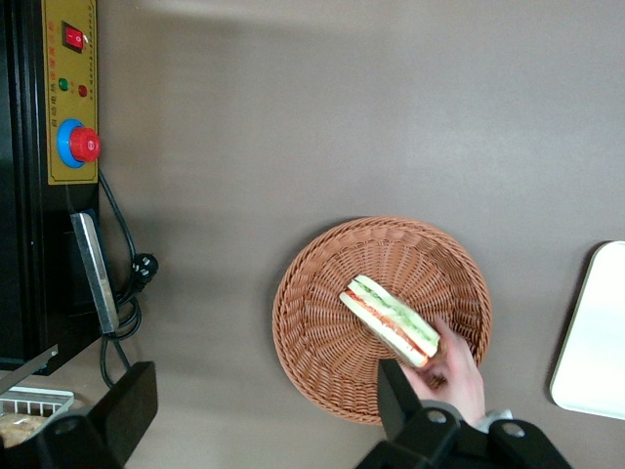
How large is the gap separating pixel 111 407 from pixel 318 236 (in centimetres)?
39.3

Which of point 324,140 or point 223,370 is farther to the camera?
point 223,370

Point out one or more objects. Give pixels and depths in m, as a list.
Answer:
- basket (321, 332): 0.557 m
- sandwich (391, 319): 0.479 m

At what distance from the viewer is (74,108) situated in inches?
18.17

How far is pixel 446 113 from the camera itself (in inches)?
20.19

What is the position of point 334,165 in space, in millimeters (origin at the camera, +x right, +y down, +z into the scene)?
(27, -103, 527)

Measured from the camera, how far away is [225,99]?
20.28 inches

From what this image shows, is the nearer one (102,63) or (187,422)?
(102,63)

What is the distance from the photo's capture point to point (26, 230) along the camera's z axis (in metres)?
0.407

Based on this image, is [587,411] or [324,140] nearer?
[324,140]

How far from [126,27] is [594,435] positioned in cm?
91.0

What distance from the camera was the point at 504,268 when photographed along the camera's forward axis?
54.8 cm

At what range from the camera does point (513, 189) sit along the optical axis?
529 mm

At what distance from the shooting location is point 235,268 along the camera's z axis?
21.82 inches

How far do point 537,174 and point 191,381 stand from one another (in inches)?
23.38

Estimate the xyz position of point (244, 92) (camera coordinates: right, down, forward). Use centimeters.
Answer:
(-9.6, -20.0, 51.3)

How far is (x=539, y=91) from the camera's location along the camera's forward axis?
50.6cm

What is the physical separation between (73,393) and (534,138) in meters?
0.785
